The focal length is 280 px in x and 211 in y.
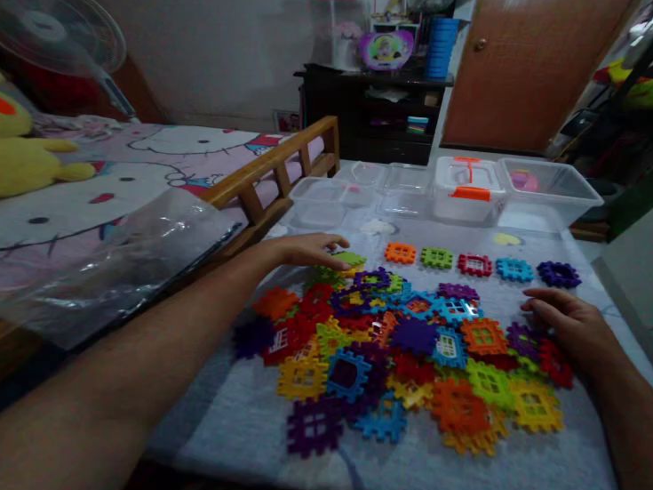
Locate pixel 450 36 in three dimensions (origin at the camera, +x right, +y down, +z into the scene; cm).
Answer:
(63.6, -145.2, 116.5)

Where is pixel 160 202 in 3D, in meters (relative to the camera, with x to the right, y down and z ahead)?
(-0.266, -0.098, 0.503)

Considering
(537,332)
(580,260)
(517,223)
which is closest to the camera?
(537,332)

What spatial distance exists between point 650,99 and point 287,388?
6.409ft

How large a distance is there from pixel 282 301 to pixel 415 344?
20.2 cm

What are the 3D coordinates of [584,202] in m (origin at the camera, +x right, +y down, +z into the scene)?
(0.466, -0.098, 0.415)

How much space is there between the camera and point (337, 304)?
39.9cm

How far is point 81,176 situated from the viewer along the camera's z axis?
933mm

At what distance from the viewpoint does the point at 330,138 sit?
1.037 metres

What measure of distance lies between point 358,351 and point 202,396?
0.589ft

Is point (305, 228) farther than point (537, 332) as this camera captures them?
Yes

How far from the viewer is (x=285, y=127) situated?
7.804 ft

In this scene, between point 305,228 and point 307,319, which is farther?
point 305,228

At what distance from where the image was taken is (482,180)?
0.508 meters

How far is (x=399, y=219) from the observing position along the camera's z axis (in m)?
0.574

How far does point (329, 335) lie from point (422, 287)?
0.174m

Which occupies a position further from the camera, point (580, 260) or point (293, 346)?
point (580, 260)

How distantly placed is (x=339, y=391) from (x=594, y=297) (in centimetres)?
42.4

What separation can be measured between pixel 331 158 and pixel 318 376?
963 millimetres

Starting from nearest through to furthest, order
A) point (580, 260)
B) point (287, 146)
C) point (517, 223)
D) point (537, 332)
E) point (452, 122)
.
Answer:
point (537, 332) → point (580, 260) → point (517, 223) → point (287, 146) → point (452, 122)

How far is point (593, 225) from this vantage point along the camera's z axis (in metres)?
1.263

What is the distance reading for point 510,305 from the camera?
397mm

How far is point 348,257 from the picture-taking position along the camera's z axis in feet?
1.573
